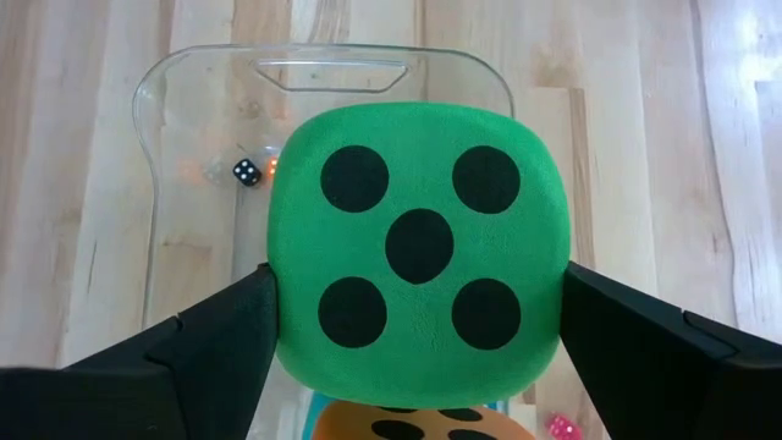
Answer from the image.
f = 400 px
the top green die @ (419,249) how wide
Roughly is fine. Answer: 75 millimeters or so.
